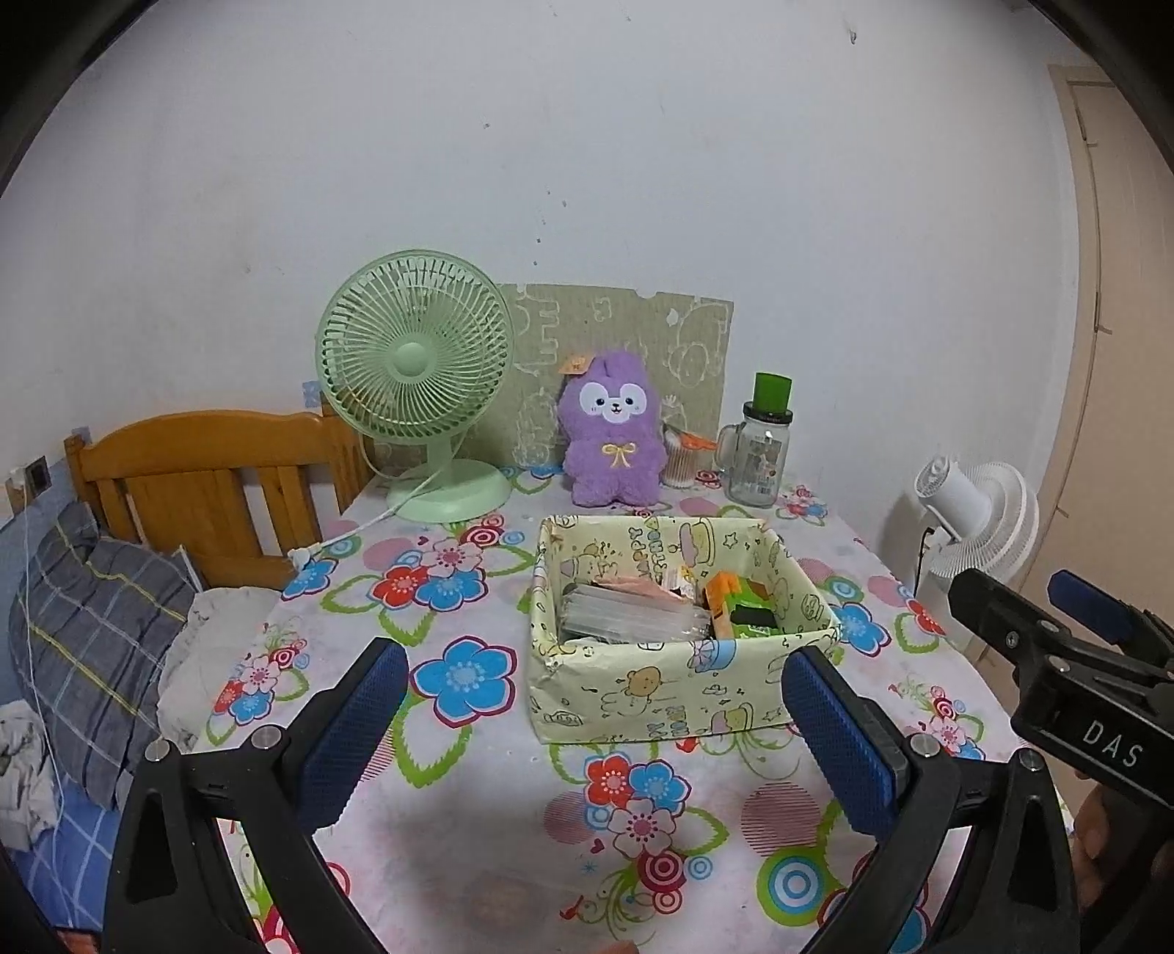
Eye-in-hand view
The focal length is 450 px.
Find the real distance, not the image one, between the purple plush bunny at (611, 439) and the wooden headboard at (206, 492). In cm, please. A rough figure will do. 76 cm.
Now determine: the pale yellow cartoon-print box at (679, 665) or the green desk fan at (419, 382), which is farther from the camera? The green desk fan.
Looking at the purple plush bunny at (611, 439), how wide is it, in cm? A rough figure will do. 13 cm.
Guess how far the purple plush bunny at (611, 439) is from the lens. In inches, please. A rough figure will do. 23 in.
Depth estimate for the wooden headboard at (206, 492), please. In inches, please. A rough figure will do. 25 in.
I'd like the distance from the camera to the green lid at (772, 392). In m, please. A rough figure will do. 0.55 m.
